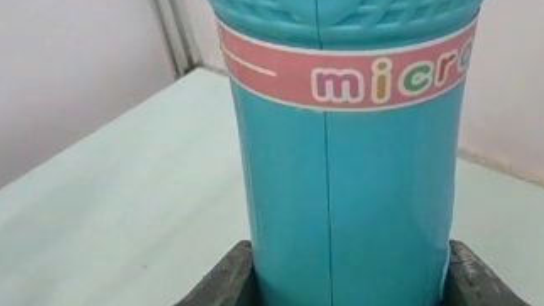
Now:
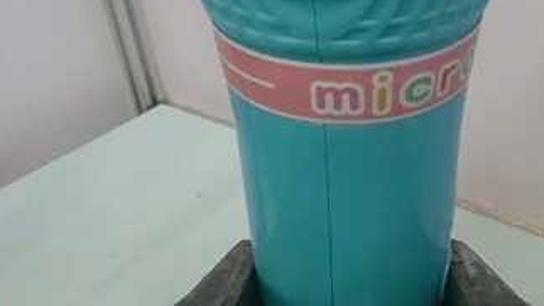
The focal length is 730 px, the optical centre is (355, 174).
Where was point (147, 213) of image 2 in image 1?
[197, 174]
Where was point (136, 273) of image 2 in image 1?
[193, 229]
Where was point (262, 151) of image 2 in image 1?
moved
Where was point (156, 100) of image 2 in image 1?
[192, 64]
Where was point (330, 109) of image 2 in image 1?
moved
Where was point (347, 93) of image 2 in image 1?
moved
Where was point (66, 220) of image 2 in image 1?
[124, 182]
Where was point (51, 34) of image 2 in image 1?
[95, 7]
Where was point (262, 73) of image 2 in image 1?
moved
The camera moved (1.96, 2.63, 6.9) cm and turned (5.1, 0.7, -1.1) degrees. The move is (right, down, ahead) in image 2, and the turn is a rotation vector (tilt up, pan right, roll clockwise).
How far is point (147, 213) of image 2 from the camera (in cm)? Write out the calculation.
Match in image 1: (197, 174)
Lens distortion: small
Corrected for the turn = (197, 174) rotated by (-5.1, -0.7, 1.1) degrees = (186, 236)
Disparity in x = 186 - 147 = 39 px
Pixels from centre = 186 - 355 = -169 px
Depth = (focal length × move right - pixels from centre × move ahead) / disparity = (730 × 1.96 - (-169) × 6.9) / 39 = (1430.8 - (-1166.1)) / 39 = 2596.9 / 39 = 66.6 cm
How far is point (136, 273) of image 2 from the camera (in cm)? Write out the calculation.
Match in image 1: (193, 229)
Lens distortion: small
Corrected for the turn = (193, 229) rotated by (-5.1, -0.7, 1.1) degrees = (180, 292)
Disparity in x = 180 - 136 = 44 px
Pixels from centre = 180 - 355 = -175 px
Depth = (focal length × move right - pixels from centre × move ahead) / disparity = (730 × 1.96 - (-175) × 6.9) / 44 = (1430.8 - (-1207.5)) / 44 = 2638.3 / 44 = 60.0 cm
